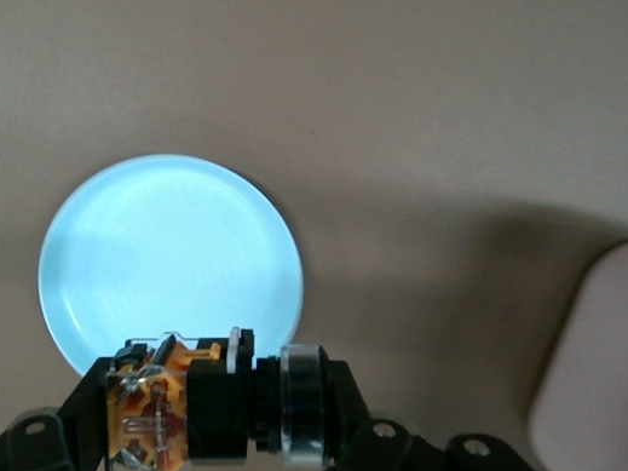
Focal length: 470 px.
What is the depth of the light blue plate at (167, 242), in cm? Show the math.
True size ≈ 18.2 cm
Opposite edges: (39, 272), (296, 247)
Size in pixels = √((296 - 39)² + (272 - 247)²) = 258 px
Distance from the camera = focal length × true size / size in pixels = 470 × 18.2 / 258 = 33.2 cm
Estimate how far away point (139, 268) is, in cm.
34.1
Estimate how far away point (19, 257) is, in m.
0.344
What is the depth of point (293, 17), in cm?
32.5
